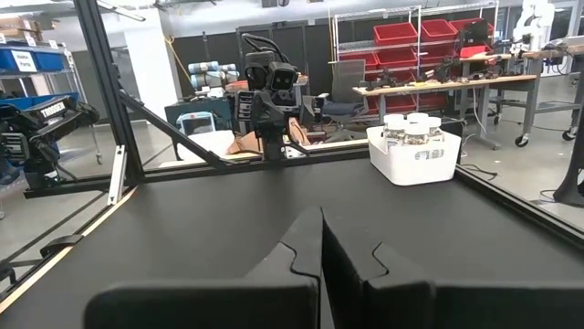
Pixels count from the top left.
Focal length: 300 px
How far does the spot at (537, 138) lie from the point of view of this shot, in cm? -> The spot at (537, 138) sits 348.1 cm from the camera.
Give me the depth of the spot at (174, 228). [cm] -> In camera coordinates, the spot at (174, 228) has a depth of 51.2 cm.
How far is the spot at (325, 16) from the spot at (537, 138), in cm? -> Going straight from the spot at (325, 16) to the spot at (537, 138) covers 311.7 cm.
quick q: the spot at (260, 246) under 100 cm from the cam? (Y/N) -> Y
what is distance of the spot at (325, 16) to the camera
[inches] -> The estimated depth of the spot at (325, 16) from the camera is 165.4 in.
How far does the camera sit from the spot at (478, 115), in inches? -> The spot at (478, 115) lies at roughly 147.6 in from the camera.
